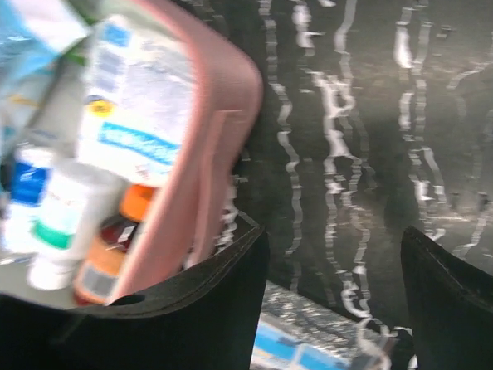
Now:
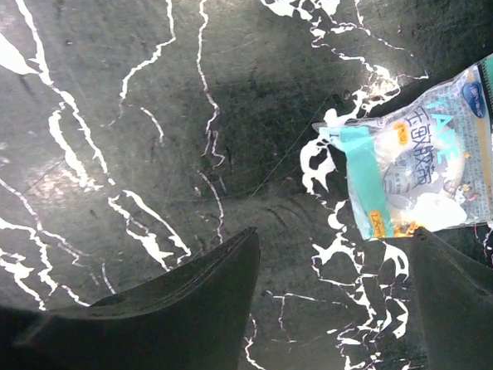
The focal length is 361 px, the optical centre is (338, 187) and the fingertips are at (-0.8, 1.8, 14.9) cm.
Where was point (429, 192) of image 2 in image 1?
out of view
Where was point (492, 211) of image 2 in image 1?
out of view
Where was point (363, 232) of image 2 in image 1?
out of view
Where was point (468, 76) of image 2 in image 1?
out of view
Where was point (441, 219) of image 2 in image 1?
out of view
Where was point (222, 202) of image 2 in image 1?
[477, 168]
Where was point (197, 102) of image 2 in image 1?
[492, 99]
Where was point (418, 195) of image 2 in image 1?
out of view
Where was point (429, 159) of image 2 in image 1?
out of view
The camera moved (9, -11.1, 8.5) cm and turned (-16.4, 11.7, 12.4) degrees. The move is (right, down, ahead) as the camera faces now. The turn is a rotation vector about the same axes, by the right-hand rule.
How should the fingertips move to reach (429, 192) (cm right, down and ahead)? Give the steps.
In image 1: out of view, so can't triangulate
Estimated depth ~ 15.8 cm
Right of the camera = (x - centre x) * depth / focal length = (429 - 338) * 15.8 / 361 = 4.0 cm
Down from the camera = (y - centre y) * depth / focal length = (192 - 187) * 15.8 / 361 = 0.2 cm
From the fingertips = (right, down, depth) - fingertips = (4.0, 0.2, 15.8) - (-0.8, 1.8, 14.9) = (4.8, -1.6, 0.9) cm
Between the fingers? no
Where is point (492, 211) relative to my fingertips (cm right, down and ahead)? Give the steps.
In image 1: out of view, so can't triangulate
Estimated depth ~ 17.3 cm
Right of the camera = (x - centre x) * depth / focal length = (492 - 338) * 17.3 / 361 = 7.4 cm
Down from the camera = (y - centre y) * depth / focal length = (211 - 187) * 17.3 / 361 = 1.2 cm
From the fingertips = (right, down, depth) - fingertips = (7.4, 1.2, 17.3) - (-0.8, 1.8, 14.9) = (8.2, -0.6, 2.4) cm
Between the fingers? no
